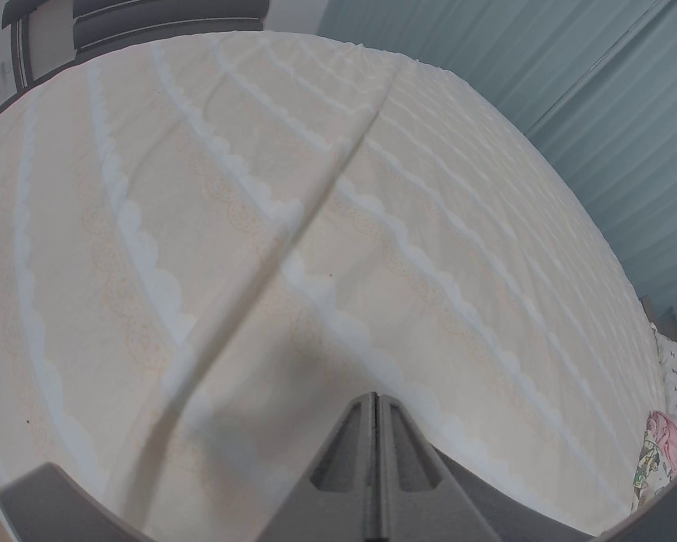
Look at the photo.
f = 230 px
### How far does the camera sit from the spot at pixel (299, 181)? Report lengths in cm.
16.4 centimetres.

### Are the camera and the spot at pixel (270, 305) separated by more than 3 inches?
Yes.

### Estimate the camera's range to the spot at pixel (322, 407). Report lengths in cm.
10.1 centimetres.

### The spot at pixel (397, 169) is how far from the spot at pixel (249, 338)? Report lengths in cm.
19.2 centimetres.

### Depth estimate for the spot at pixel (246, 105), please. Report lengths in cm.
19.5 centimetres.

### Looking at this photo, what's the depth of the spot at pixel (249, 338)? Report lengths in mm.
104 millimetres.

